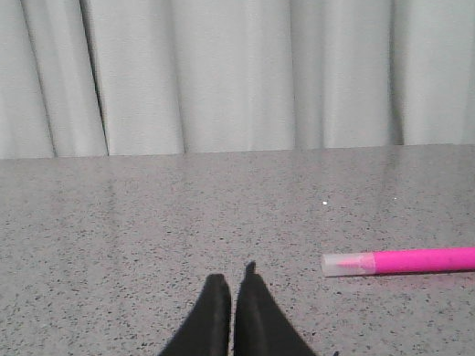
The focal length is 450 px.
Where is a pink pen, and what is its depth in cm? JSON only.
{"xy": [472, 257], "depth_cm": 31.6}
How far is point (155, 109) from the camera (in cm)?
60.6
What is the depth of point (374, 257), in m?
0.318
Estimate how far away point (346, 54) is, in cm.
59.3
